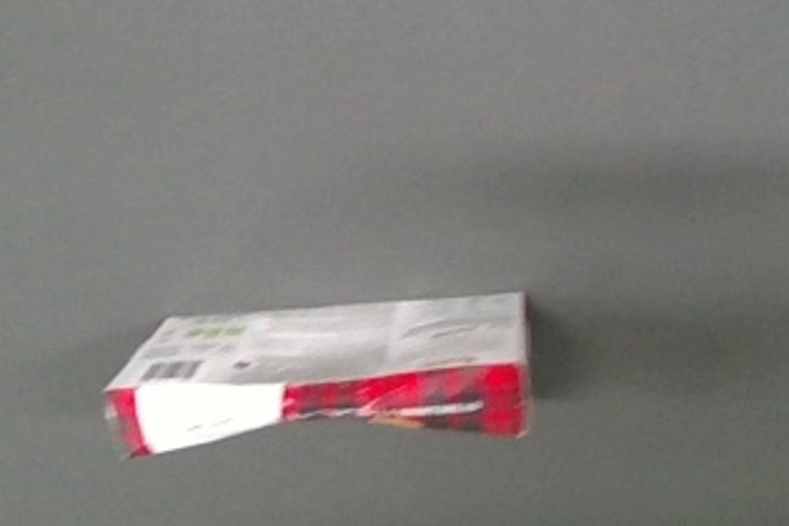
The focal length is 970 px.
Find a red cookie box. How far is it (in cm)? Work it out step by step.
Pixel: (321, 374)
Edge pixels: (109, 384), (530, 364)
Span in the image = sqrt((530 - 109)**2 + (384 - 364)**2) = 421 px
Actual span ~ 21.3 cm
Depth = focal length * actual span / span in the image = 970 * 21.3 / 421 = 49.1 cm
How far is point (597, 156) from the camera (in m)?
0.54
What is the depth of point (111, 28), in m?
0.53
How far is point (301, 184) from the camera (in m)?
0.55
